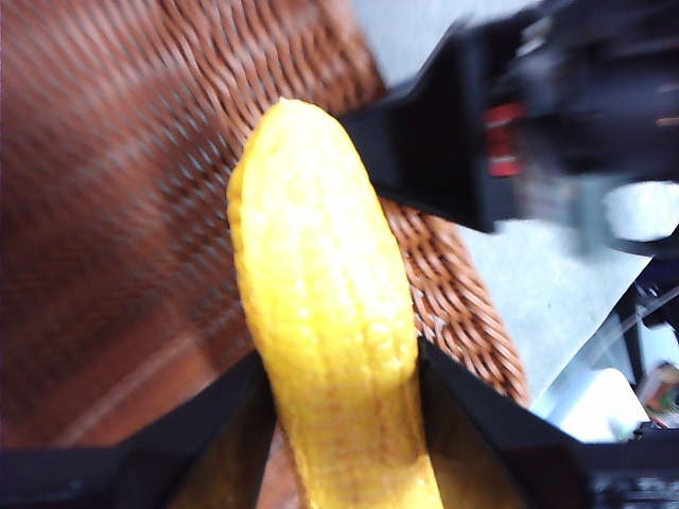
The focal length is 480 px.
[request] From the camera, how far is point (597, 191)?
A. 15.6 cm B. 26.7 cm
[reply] A. 15.6 cm
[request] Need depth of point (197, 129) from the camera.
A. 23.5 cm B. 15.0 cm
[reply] A. 23.5 cm
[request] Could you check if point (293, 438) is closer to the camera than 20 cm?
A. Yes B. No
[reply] A. Yes
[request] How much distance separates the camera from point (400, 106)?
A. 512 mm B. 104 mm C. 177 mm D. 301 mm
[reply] C. 177 mm
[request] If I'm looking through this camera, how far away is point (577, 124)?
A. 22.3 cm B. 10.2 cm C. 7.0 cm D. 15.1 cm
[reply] D. 15.1 cm
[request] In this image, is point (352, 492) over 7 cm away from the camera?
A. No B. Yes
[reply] B. Yes
